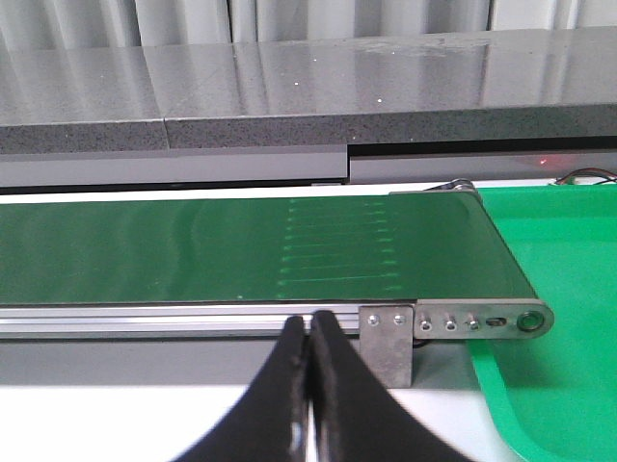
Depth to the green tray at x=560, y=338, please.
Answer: 35.1 centimeters.
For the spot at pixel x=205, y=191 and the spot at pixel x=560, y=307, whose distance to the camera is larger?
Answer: The spot at pixel x=205, y=191.
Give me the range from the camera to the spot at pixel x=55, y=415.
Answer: 31.5 centimeters.
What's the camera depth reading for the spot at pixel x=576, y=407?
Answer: 29.8 centimeters.
